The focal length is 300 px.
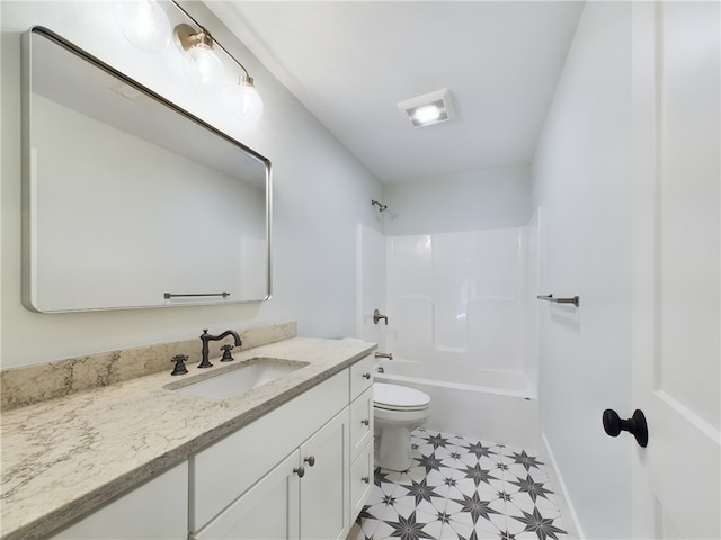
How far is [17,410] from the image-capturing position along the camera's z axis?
0.72 meters

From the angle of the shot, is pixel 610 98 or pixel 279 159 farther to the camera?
pixel 279 159

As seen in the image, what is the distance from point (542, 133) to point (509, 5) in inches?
46.3

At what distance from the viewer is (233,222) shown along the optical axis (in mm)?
1407

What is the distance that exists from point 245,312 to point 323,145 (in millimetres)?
1336

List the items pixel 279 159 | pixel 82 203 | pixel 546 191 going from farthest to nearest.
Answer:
pixel 546 191, pixel 279 159, pixel 82 203

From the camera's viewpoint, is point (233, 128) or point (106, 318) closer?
point (106, 318)

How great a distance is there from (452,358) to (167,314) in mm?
2623

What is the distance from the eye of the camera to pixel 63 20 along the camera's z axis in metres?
0.84

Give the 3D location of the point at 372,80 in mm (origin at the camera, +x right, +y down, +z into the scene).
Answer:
(66, -1060, 1681)

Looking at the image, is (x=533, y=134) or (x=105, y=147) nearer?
(x=105, y=147)

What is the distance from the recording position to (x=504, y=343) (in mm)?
2846

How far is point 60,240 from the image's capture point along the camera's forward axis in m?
0.83

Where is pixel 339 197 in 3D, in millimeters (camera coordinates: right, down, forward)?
(-164, -571, 2363)

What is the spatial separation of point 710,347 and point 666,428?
0.18 metres

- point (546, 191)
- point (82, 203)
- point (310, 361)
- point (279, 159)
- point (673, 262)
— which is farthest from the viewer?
point (546, 191)

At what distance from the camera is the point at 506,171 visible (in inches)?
114

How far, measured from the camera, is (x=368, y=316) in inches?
110

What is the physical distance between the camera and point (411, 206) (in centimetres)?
326

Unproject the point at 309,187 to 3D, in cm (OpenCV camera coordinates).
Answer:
(-33, -54, 197)

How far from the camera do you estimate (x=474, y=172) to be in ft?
9.85

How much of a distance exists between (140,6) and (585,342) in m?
1.99

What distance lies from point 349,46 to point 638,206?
1.42 meters
